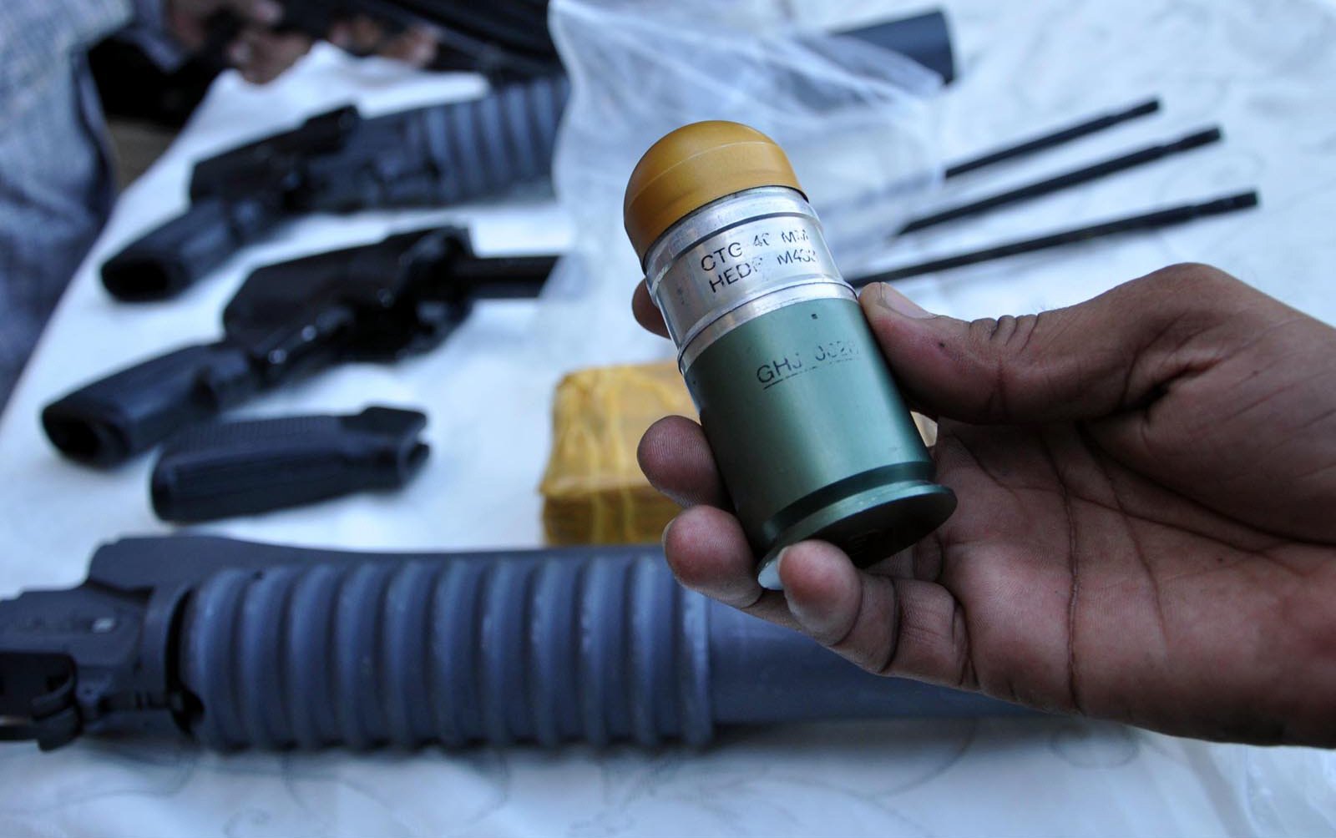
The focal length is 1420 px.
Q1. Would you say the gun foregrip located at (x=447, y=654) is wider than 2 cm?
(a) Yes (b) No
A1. (a) Yes

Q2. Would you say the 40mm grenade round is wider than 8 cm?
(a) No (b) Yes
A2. (a) No

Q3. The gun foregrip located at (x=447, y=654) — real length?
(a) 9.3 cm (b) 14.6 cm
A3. (b) 14.6 cm

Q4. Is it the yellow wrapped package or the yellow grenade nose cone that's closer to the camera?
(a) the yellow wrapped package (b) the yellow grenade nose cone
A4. (b) the yellow grenade nose cone

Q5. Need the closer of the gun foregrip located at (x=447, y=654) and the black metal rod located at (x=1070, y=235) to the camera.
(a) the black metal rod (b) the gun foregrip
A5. (b) the gun foregrip

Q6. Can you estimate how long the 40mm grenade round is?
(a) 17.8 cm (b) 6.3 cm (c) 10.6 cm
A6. (c) 10.6 cm

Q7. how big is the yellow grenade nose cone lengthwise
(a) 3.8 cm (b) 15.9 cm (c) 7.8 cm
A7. (a) 3.8 cm

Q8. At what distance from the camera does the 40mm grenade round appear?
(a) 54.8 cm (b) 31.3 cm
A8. (b) 31.3 cm

